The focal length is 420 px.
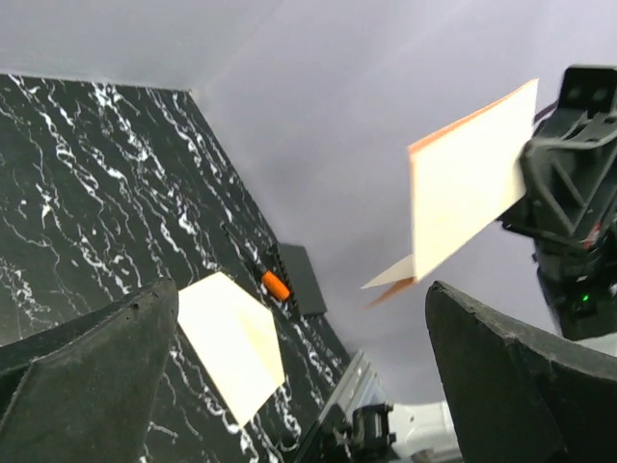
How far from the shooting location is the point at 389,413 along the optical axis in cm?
66.0

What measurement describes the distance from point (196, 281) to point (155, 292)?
567 mm

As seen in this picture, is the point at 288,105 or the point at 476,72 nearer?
the point at 476,72

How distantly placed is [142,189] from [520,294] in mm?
722

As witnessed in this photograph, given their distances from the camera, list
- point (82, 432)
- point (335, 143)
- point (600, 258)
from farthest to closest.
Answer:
point (335, 143) > point (600, 258) > point (82, 432)

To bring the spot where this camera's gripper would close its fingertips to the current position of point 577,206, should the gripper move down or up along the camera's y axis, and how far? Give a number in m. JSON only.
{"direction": "up", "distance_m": 0.036}

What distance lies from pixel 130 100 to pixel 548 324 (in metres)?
0.90

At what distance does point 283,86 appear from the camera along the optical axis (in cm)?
88.8

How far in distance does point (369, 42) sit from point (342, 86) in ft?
0.31

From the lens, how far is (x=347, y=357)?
3.052 feet

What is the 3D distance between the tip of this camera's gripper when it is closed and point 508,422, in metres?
0.08

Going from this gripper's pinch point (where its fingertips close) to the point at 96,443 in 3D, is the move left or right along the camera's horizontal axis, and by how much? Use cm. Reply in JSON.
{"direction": "left", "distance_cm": 4.4}

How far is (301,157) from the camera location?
90.7 centimetres

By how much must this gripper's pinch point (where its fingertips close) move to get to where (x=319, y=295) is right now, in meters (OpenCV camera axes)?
(0.028, 0.122, 0.769)

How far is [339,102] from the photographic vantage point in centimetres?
84.3

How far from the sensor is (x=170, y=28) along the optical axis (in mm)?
723

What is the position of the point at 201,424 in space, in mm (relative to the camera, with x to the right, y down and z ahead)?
(-143, 260, 554)

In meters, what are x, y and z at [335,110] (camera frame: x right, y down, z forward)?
(0.054, -0.247, 0.852)

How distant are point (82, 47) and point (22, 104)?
13.2cm

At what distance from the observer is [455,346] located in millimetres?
119

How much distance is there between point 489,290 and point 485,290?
1.9cm

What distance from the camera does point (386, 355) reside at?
95.3 cm

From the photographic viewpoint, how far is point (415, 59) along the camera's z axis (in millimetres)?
761

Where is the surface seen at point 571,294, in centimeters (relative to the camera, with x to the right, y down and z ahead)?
(24.2, 5.8, 38.0)

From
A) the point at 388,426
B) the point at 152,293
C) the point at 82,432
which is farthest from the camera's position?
the point at 388,426

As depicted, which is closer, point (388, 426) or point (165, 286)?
point (165, 286)

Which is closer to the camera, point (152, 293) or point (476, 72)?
point (152, 293)
